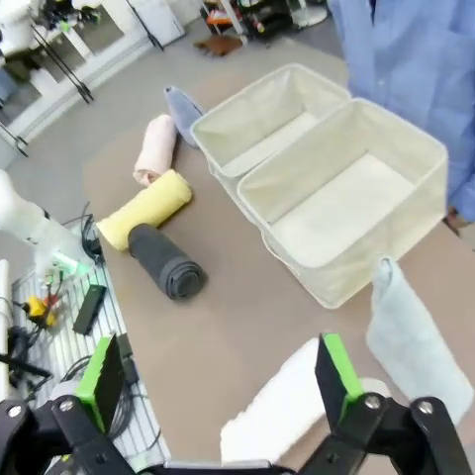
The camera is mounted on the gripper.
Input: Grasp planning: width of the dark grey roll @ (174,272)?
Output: 7.4 centimetres
